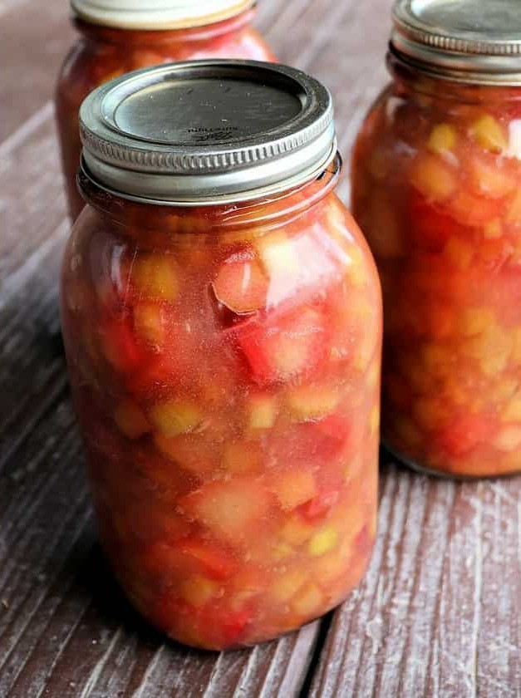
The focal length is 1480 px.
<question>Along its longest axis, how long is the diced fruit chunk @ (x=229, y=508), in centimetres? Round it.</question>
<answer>It measures roughly 3 centimeters.</answer>
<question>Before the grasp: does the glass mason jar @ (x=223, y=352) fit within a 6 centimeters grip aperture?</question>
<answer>No.</answer>
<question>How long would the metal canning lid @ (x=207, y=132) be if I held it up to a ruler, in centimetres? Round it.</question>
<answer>Roughly 7 centimeters.</answer>
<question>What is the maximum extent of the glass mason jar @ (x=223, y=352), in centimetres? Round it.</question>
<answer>17 centimeters.</answer>
